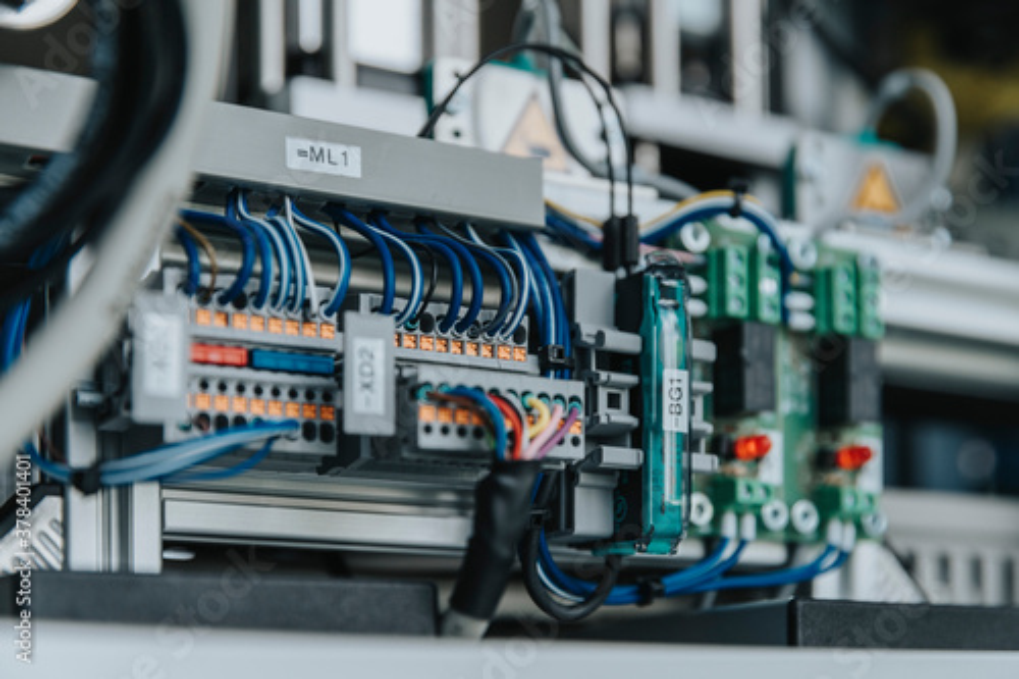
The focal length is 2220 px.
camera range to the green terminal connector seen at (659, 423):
0.77 metres
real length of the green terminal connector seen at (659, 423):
0.10 metres
